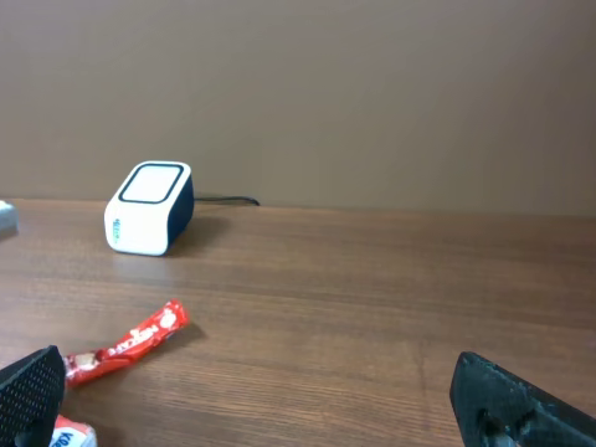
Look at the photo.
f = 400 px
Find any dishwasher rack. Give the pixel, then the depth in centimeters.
I can't find the dishwasher rack in this picture.

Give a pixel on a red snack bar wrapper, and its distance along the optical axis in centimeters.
<129, 344>, 34 cm

